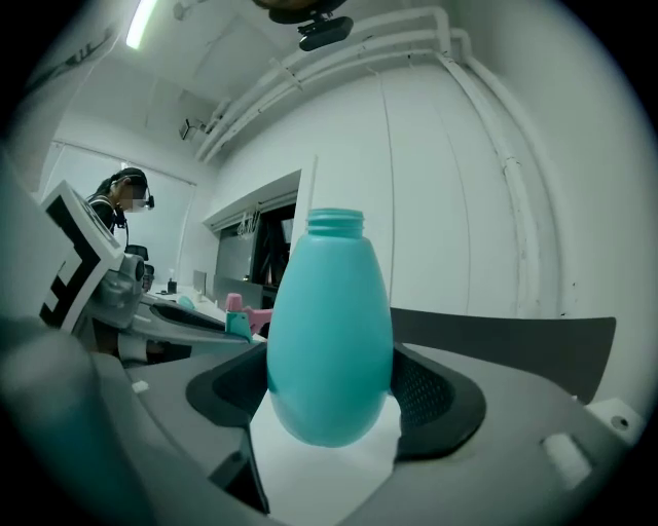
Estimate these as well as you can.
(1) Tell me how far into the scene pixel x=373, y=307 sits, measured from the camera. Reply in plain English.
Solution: The depth of pixel x=373, y=307 is 6.4 centimetres.
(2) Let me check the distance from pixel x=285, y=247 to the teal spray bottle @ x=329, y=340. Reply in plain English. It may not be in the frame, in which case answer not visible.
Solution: The straight-line distance between pixel x=285, y=247 and the teal spray bottle @ x=329, y=340 is 214.2 centimetres.
